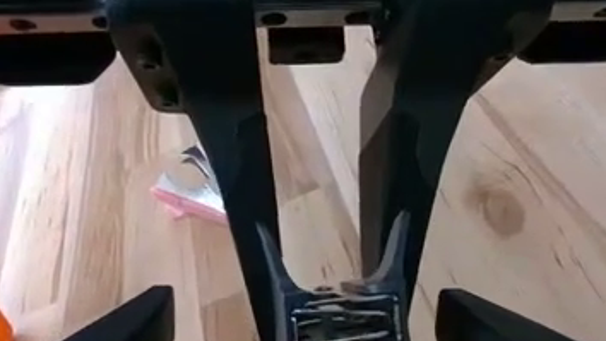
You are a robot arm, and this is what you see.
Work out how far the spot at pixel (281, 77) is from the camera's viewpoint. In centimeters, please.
40.4 centimeters.
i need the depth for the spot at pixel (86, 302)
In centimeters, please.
30.4 centimeters.
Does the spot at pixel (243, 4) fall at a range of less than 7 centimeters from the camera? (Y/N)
N.
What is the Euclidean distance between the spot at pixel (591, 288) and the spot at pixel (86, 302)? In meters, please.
0.253 meters.
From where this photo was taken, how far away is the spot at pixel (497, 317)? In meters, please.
0.090 meters.
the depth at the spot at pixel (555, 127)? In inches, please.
11.6 inches.
